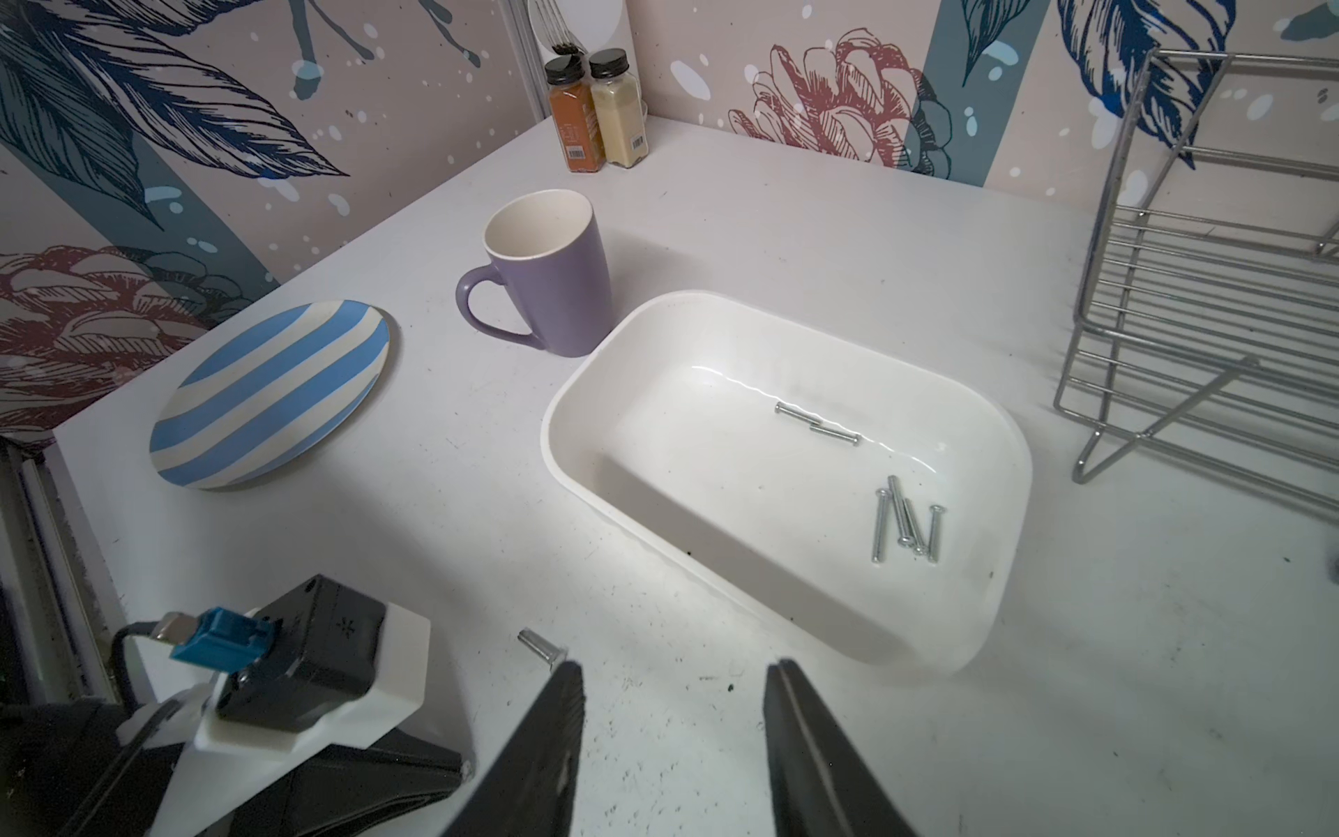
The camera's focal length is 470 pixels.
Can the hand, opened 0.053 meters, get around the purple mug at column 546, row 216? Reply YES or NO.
NO.
